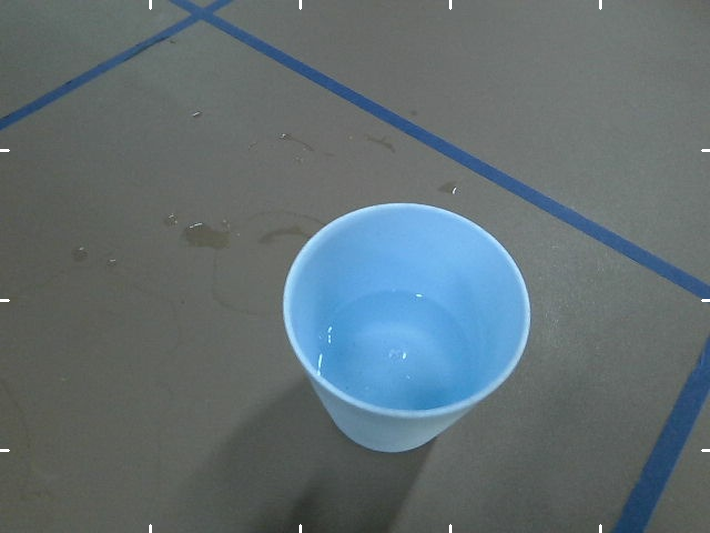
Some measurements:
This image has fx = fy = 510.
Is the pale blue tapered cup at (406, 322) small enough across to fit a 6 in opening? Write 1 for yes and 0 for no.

1

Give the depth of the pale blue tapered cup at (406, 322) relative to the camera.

8.9 in

